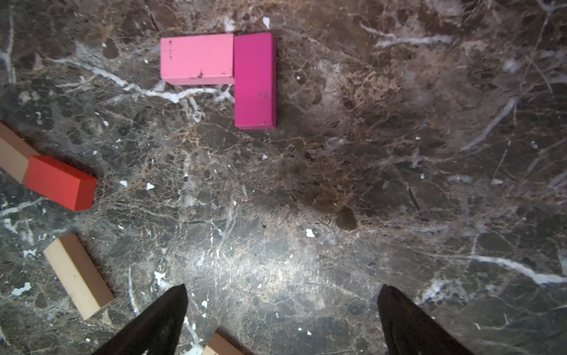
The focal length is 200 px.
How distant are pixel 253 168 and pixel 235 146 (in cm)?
2.3

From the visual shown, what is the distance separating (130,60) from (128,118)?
0.155 feet

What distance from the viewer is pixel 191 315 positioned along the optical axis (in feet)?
0.605

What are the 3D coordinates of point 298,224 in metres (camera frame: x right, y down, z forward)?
(0.014, 0.032, 0.161)

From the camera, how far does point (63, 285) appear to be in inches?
7.49

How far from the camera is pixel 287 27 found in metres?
0.151

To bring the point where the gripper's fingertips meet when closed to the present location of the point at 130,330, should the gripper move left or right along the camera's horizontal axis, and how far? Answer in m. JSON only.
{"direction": "left", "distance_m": 0.051}

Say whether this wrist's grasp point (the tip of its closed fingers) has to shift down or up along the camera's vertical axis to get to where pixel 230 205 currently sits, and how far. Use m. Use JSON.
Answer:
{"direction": "up", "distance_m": 0.032}

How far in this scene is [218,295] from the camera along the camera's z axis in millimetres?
178

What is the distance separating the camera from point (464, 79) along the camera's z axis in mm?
134

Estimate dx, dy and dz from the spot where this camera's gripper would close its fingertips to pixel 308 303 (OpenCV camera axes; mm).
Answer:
(22, 42, 69)

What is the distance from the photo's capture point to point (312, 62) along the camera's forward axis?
0.492 feet

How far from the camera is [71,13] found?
0.184 meters

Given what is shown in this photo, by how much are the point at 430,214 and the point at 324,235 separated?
0.077 m

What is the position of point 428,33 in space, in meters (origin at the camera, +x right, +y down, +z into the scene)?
(0.101, -0.094, 0.135)

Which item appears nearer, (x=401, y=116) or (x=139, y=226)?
(x=401, y=116)

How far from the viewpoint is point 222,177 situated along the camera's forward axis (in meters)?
0.170

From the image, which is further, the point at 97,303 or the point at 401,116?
the point at 97,303

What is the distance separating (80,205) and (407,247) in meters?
0.285

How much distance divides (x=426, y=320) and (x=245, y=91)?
152mm

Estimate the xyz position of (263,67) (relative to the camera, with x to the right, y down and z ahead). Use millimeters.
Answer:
(-12, -77, 142)

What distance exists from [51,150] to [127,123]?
9.5 cm

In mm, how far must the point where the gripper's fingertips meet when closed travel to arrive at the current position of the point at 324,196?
80

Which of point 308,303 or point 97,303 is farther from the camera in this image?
point 97,303

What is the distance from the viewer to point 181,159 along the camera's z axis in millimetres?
175
